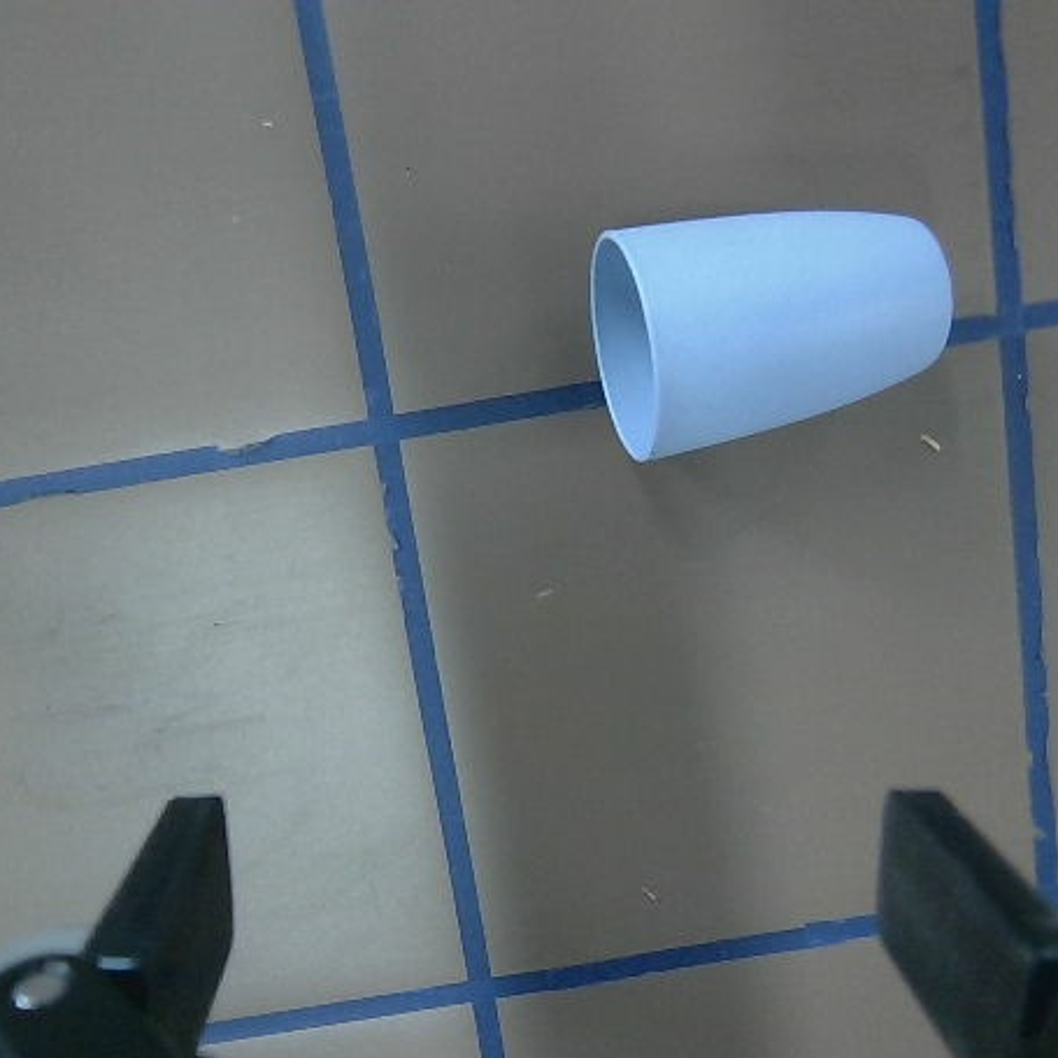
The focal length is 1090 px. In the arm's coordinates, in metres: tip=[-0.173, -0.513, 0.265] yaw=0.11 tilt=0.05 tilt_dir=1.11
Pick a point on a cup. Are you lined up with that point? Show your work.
Cup: at (752, 324)
Spot straight below the gripper: (501, 543)
Gap right in the picture ≈ 0.077 m
Gap up in the picture ≈ 0.078 m
Picture right, in the arm's axes = (cos(yaw), sin(yaw)) = (cos(0.11), sin(0.11)) = (0.994, 0.110)
Picture up, in the arm's axes = (-sin(yaw), cos(yaw)) = (-0.110, 0.994)
Move = gap right · picture right + gap up · picture up = 0.077 · (0.994, 0.110) + 0.078 · (-0.110, 0.994) = (0.068, 0.086) m
Goal = tip + move = (-0.173, -0.513) + (0.068, 0.086) = (-0.105, -0.427) m
Length of the move = √(0.068² + 0.086²) = 0.110 m
Lined up (within 0.02 m)? 0.110 ≥ 0.02, so no
